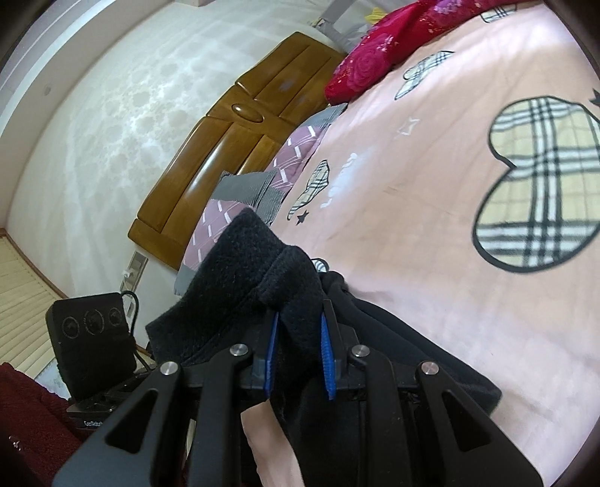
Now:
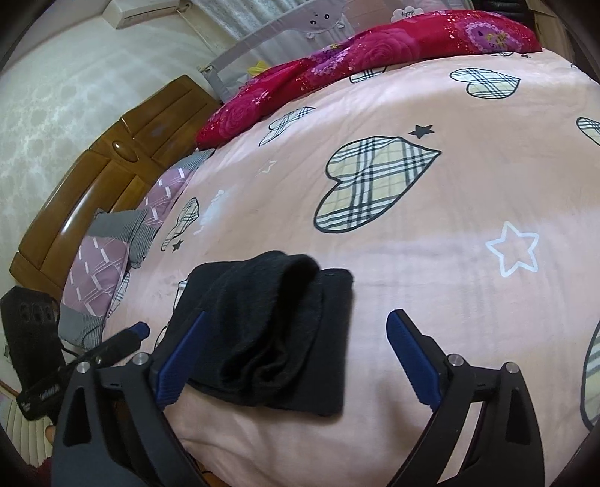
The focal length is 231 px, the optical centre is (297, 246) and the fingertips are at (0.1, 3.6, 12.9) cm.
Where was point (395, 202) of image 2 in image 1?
[595, 235]
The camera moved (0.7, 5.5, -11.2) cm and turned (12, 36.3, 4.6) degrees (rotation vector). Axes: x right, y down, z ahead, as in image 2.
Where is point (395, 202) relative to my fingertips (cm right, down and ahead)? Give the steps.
Same point in image 1: (595, 235)
Lens distortion: too large to triangulate
Depth by eye: about 26.1 cm
Right of the camera: about 12.0 cm
Down from the camera: about -5.5 cm
Offset = (right, down, depth) - fingertips = (12.0, -5.5, 26.1) - (0.1, 3.6, 12.9) = (11.9, -9.1, 13.2) cm
Is that point where the fingertips would close? no
